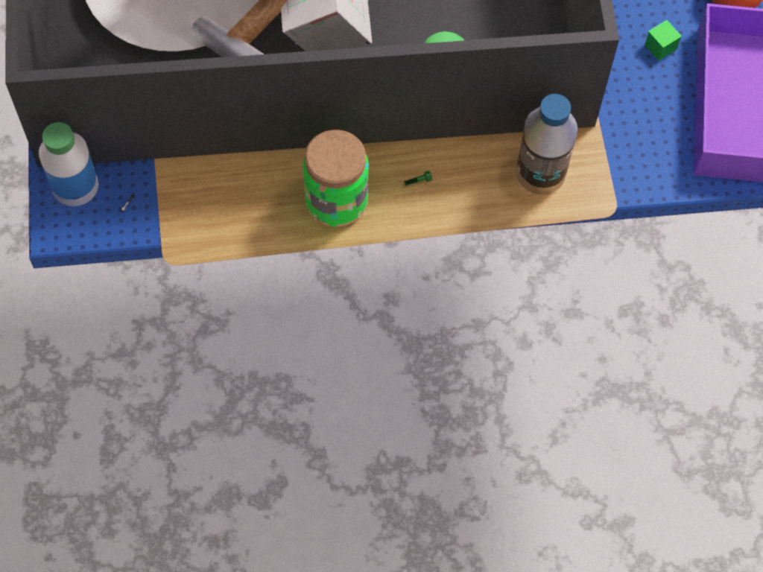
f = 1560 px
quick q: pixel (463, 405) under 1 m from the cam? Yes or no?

No

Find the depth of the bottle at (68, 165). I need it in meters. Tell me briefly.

From the viewpoint of this photo, the bottle at (68, 165) is 1.57 m away.

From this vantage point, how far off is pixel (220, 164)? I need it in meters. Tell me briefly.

The estimated depth of pixel (220, 164) from the camera is 1.66 m.

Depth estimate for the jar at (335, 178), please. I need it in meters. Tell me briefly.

The jar at (335, 178) is at a depth of 1.55 m.

